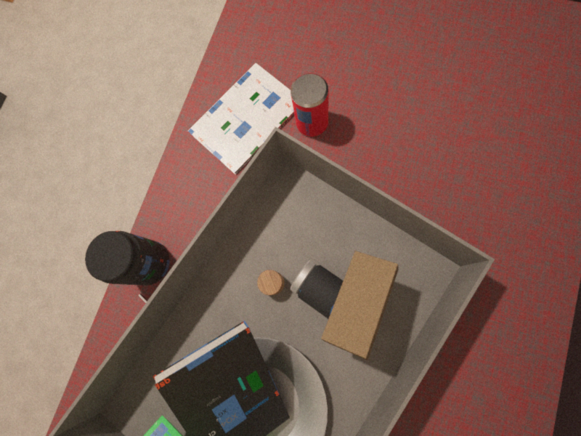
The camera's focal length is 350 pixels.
Q: So how far away from us is the jar at 126,259 in this picture?
(A) 22.0 inches (B) 56.3 inches (C) 35.2 inches
A: A
Q: So how far away from us is the cylinder at 270,283 in this picture?
(A) 24.3 inches (B) 153.6 inches (C) 83.1 inches (D) 45.0 inches
A: A
Q: So how far away from us is the can at 310,104 in this picture?
(A) 23.5 inches (B) 12.4 inches (C) 6.6 inches
A: A
Q: So how far away from us is the surface at 340,251 in this picture?
(A) 55.4 inches (B) 25.8 inches
A: B
Q: So how far away from us is the book at 224,389 in this picture?
(A) 30.7 inches (B) 46.7 inches (C) 20.1 inches (D) 71.1 inches
A: C
